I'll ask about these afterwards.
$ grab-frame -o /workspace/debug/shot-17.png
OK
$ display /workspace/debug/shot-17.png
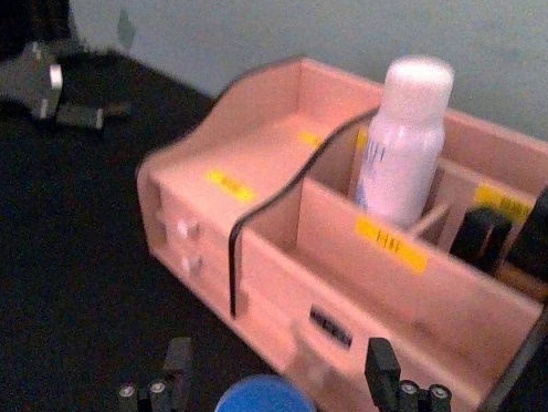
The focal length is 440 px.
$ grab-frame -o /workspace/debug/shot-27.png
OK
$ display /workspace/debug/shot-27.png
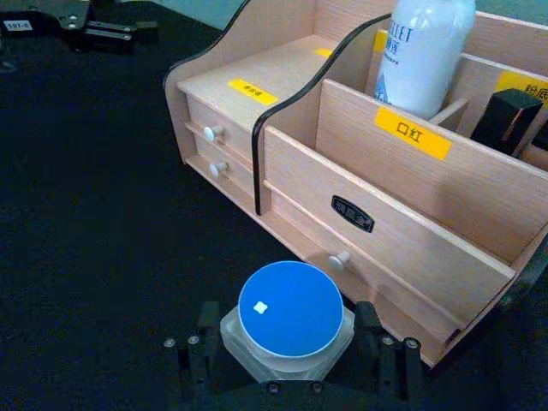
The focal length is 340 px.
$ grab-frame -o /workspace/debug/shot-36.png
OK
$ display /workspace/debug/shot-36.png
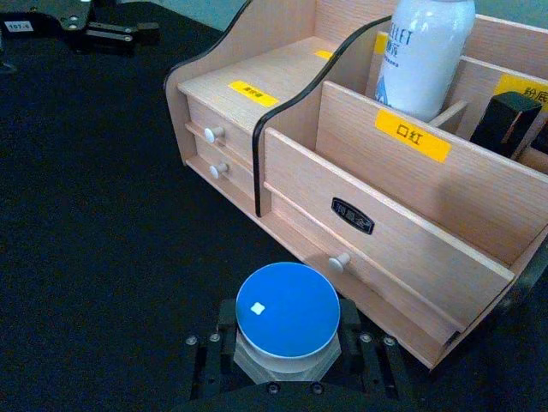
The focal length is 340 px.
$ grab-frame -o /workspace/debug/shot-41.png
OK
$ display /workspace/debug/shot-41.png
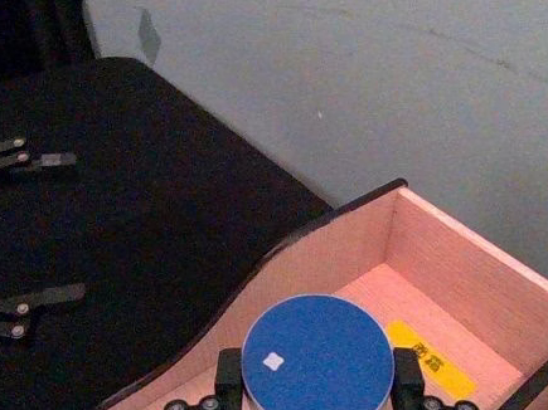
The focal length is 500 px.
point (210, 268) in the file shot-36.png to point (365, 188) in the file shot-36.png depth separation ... 0.07 metres
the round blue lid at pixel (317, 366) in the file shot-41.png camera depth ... 0.15 metres
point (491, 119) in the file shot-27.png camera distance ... 0.19 metres
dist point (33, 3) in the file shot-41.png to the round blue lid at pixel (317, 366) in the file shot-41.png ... 0.79 metres
